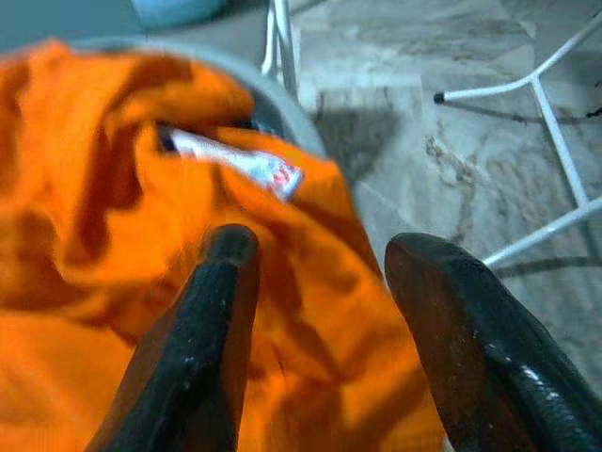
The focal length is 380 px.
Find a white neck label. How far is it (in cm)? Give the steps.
Position in the image: (249, 161)
Opposite edges: (167, 128), (298, 186)
Span in the image = √((298 - 167)² + (186 - 128)²) = 143 px
Actual span ≈ 5.4 cm
Distance = focal length × actual span / span in the image = 380 × 5.4 / 143 = 14.3 cm
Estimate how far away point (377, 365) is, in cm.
11.6
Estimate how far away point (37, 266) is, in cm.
12.3
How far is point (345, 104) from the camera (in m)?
1.106
